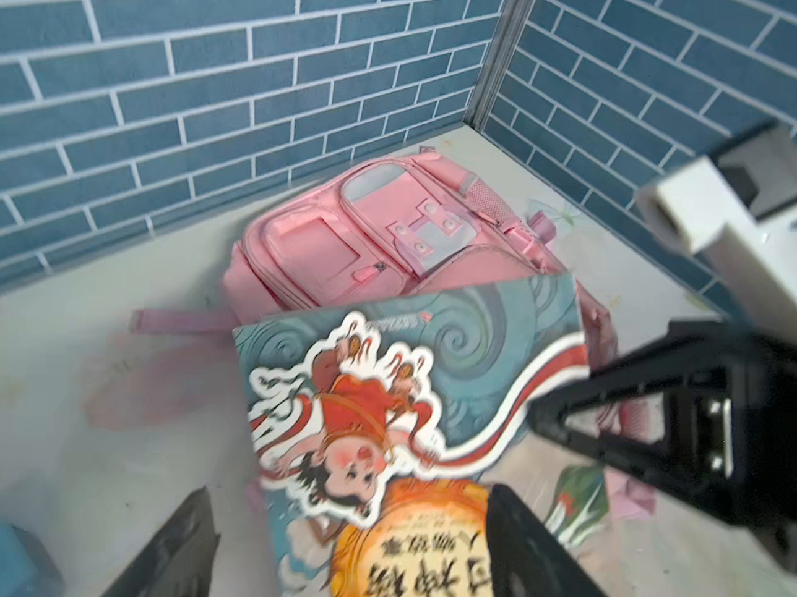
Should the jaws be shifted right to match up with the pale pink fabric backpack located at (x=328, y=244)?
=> no
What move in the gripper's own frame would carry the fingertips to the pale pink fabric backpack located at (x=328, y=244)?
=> left: 1.0 in; down: 4.7 in; forward: 14.7 in
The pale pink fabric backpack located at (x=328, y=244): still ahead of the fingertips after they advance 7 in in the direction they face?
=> yes
